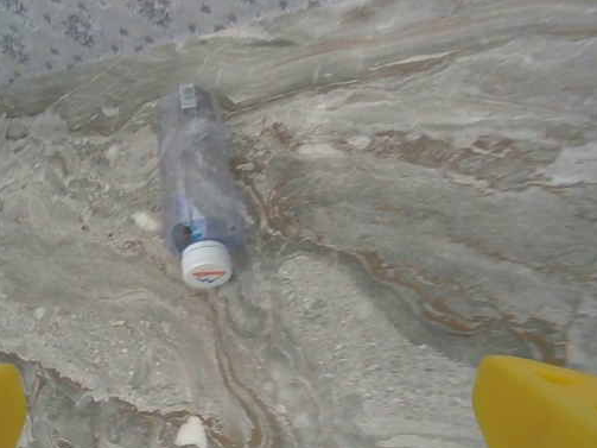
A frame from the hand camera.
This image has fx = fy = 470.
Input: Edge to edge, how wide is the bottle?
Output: 56 millimeters
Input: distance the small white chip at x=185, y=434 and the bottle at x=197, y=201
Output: 151 millimeters
